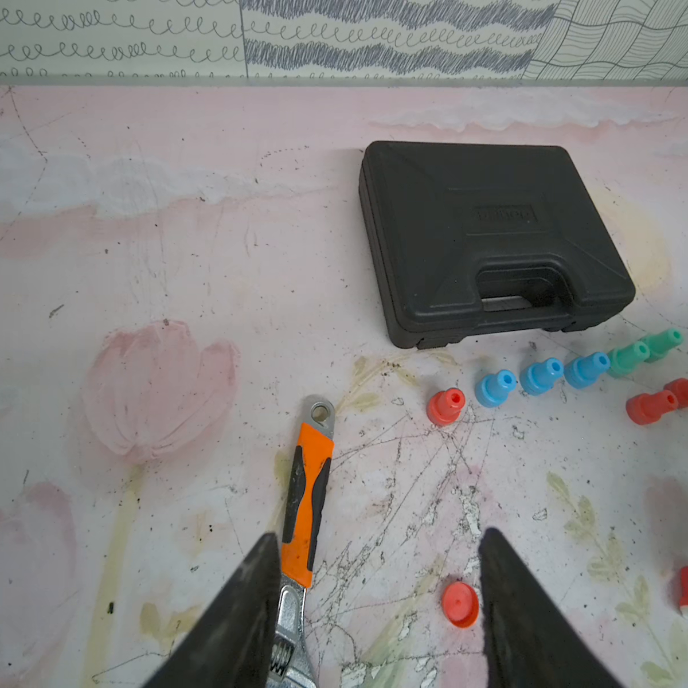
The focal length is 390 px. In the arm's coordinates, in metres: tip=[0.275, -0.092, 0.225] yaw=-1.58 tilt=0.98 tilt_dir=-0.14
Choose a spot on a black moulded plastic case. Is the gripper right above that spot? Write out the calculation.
Black moulded plastic case: at (493, 251)
Going straight down, the gripper lands at: (327, 557)
Offset right in the picture: about 0.126 m
Offset up in the picture: about 0.220 m
Picture right, in the arm's axes = (cos(yaw), sin(yaw)) = (cos(-1.58), sin(-1.58)) = (-0.009, -1.000)
Picture up, in the arm's axes = (-sin(yaw), cos(yaw)) = (1.000, -0.009)
Move = offset right * picture right + offset up * picture up = 0.126 * (-0.009, -1.000) + 0.220 * (1.000, -0.009) = (0.219, -0.128) m
New position = tip + move = (0.275, -0.092) + (0.219, -0.128) = (0.494, -0.220) m
Distance to move = sqrt(0.219^2 + (-0.128)^2) = 0.254 m
Lined up (within 0.02 m)? 0.254 >= 0.02, so no
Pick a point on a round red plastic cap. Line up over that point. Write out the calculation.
Round red plastic cap: at (459, 598)
Going straight down, the gripper lands at: (327, 557)
Offset right in the picture: about 0.097 m
Offset up in the picture: about -0.024 m
Picture right, in the arm's axes = (cos(yaw), sin(yaw)) = (cos(-1.58), sin(-1.58)) = (-0.009, -1.000)
Picture up, in the arm's axes = (-sin(yaw), cos(yaw)) = (1.000, -0.009)
Move = offset right * picture right + offset up * picture up = 0.097 * (-0.009, -1.000) + (-0.024) * (1.000, -0.009) = (-0.025, -0.097) m
New position = tip + move = (0.275, -0.092) + (-0.025, -0.097) = (0.250, -0.189) m
Distance to move = sqrt((-0.025)^2 + (-0.097)^2) = 0.100 m
Already lined up (within 0.02 m)? 0.100 >= 0.02, so no
